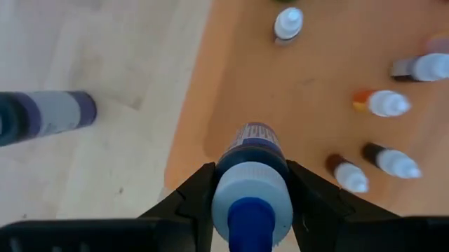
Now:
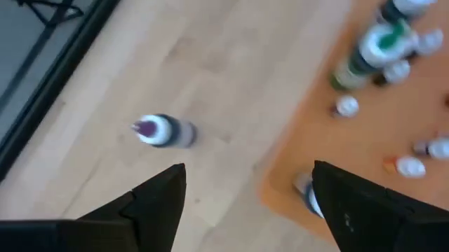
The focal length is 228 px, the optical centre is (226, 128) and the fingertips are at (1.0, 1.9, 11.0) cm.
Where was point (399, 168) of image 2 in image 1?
[371, 108]
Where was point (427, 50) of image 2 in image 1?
out of view
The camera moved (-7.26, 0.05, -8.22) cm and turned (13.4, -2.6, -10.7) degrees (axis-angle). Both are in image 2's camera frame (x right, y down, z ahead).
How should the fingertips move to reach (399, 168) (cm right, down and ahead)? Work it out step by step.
Match in image 1: (371, 108)
Lens distortion: small
With the camera's turn undone = (371, 108) rotated by (-13.4, 2.6, 10.7) degrees = (385, 191)
Parallax in y = 191 - 168 = 23 px
Pixels from centre = 191 - 128 = 63 px
Depth = (focal length * move down - pixels from centre * move ahead) / parallax = (228 * 0.05 - 63 * (-8.22)) / 23 = (11.4 - (-517.86)) / 23 = 529.26 / 23 = 23.0 cm
Right of the camera ≈ 17.7 cm
Down from the camera ≈ 4.1 cm
Offset = (right, down, depth) - fingertips = (17.7, 4.1, 23.0) - (1.0, 1.9, 11.0) = (16.7, 2.2, 12.0) cm
Between the fingers? no
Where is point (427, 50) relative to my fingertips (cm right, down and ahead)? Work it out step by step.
Match in image 1: out of view, so can't triangulate
Estimated depth ≈ 22.9 cm
Right of the camera ≈ 20.5 cm
Down from the camera ≈ -7.9 cm
Offset = (right, down, depth) - fingertips = (20.5, -7.9, 22.9) - (1.0, 1.9, 11.0) = (19.5, -9.8, 11.9) cm
Between the fingers? no
